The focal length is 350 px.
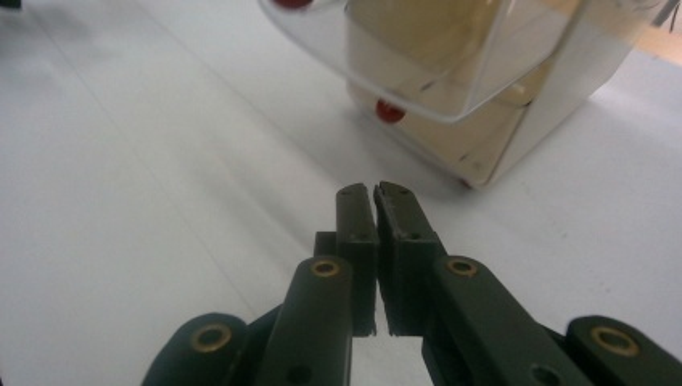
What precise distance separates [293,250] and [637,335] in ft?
0.547

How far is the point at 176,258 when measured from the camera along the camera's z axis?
7.97 inches

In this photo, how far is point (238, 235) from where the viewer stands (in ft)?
0.691

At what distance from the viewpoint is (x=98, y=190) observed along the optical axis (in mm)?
232

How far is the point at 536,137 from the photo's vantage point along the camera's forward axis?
20.7 centimetres

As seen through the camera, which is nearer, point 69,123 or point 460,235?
point 460,235

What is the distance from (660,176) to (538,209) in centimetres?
9.3

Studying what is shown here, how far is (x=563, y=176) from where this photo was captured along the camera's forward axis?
23.2 cm

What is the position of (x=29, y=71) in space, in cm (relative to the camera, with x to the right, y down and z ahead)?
(-27.8, -10.8, 31.1)

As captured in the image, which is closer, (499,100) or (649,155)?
(499,100)

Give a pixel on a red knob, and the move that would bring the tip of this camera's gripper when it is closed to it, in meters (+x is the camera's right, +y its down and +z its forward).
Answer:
(390, 111), offset (0.019, -0.051, 0.081)

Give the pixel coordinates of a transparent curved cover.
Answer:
(451, 73)

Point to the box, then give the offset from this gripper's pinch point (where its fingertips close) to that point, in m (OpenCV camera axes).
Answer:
(515, 105), offset (0.069, -0.045, 0.042)

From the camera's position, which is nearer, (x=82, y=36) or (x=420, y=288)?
(x=420, y=288)

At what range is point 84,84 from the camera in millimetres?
300

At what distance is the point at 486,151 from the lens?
183 mm

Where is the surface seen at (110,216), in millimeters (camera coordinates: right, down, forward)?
(-146, 15, 220)

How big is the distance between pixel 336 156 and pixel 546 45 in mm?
146

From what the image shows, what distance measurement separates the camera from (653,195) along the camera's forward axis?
222 mm

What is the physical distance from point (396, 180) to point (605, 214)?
0.425ft
